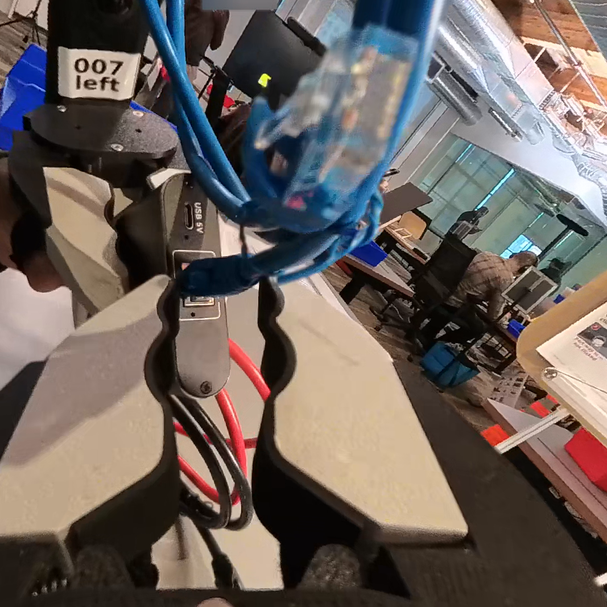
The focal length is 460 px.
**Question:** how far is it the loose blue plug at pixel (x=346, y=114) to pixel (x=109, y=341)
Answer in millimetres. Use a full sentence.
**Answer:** The loose blue plug at pixel (x=346, y=114) and pixel (x=109, y=341) are 65 mm apart.

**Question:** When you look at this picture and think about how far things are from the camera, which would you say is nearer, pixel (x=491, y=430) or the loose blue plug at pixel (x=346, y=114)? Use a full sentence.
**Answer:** Weighing pixel (x=491, y=430) against the loose blue plug at pixel (x=346, y=114) for camera distance, the nearer is the loose blue plug at pixel (x=346, y=114).

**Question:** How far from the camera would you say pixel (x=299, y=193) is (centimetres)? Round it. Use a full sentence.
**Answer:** Relative to the camera, pixel (x=299, y=193) sits at a depth of 8 cm.

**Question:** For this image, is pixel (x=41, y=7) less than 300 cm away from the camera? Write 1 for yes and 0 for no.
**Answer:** 0

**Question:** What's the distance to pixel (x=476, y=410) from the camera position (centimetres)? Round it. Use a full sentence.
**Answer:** Seen from the camera, pixel (x=476, y=410) lies at a depth of 446 cm.

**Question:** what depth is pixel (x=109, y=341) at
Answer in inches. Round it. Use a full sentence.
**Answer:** Pixel (x=109, y=341) appears at a camera distance of 4 in.

